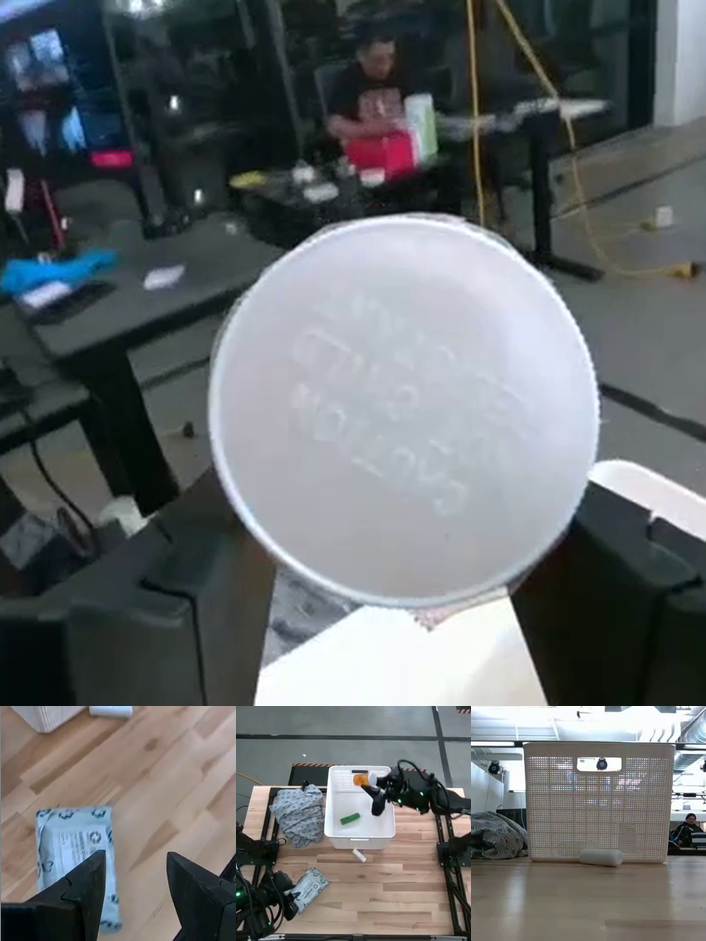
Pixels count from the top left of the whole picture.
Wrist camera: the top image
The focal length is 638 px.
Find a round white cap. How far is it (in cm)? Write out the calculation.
Pixel: (402, 401)
Opposite edges: (209, 436), (597, 388)
Size in pixels = √((597 − 209)² + (436 − 388)²) = 391 px
True size ≈ 4.6 cm
Distance = focal length × true size / size in pixels = 638 × 4.6 / 391 = 7.5 cm
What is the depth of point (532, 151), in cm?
303.6
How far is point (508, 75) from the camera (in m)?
2.970
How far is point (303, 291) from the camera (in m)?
0.075
